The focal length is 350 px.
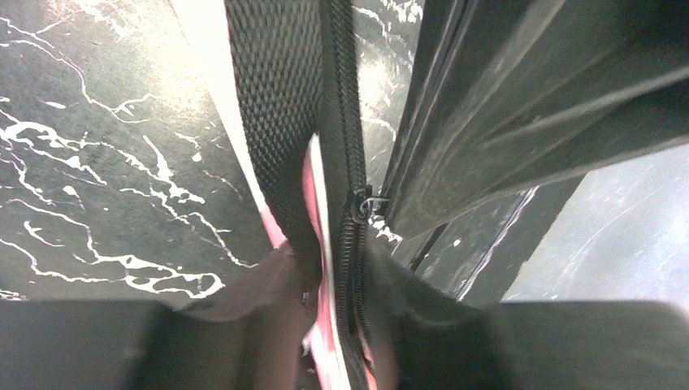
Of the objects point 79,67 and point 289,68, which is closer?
point 289,68

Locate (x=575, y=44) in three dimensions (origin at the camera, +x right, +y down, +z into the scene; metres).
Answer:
(0.047, -0.031, 0.069)

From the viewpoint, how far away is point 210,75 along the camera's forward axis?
10.25 inches

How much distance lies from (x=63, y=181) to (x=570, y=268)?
518 mm

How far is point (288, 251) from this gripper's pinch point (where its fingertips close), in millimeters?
37

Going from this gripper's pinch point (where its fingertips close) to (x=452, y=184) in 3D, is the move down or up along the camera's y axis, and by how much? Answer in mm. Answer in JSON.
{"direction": "up", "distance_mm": 21}

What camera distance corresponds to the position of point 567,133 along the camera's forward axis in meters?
0.089

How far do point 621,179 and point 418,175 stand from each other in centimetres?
45.1

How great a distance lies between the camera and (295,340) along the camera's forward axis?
0.104 meters

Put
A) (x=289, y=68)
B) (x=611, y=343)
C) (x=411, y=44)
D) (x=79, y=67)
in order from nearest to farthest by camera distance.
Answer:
(x=611, y=343) → (x=289, y=68) → (x=79, y=67) → (x=411, y=44)

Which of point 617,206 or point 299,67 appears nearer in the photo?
point 299,67

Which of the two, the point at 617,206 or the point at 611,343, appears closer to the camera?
the point at 611,343

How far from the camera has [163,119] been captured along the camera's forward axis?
0.258 metres

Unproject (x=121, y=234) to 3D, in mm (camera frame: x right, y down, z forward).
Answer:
(-166, 27, 268)

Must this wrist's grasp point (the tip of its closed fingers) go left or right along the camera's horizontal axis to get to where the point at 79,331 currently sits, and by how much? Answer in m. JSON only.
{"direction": "left", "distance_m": 0.022}

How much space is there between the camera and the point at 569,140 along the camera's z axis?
90mm

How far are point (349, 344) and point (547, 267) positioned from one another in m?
0.367

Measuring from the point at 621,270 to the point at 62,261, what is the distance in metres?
0.606

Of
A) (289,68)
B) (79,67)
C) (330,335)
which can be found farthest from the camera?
(79,67)

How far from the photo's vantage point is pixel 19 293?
0.258 metres

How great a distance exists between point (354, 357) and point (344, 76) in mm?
104

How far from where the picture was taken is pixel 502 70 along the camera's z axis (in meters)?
0.064

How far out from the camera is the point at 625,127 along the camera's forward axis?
3.29 inches

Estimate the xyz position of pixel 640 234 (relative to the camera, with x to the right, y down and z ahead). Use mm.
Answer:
(389, 46, 446)

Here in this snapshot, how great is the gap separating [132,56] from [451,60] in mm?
249

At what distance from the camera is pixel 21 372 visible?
3.0 cm

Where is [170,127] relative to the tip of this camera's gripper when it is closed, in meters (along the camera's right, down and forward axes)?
(-0.123, -0.071, 0.112)
